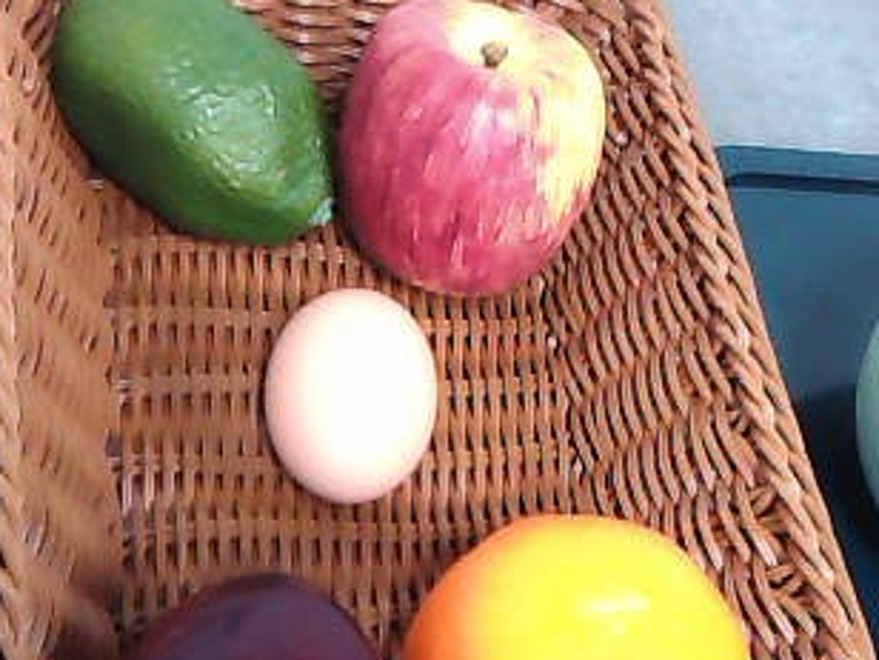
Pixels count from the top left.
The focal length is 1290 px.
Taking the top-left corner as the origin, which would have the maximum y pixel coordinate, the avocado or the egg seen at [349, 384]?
the egg

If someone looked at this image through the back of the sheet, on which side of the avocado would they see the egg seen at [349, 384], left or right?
left

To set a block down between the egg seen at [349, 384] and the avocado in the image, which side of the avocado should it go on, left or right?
right

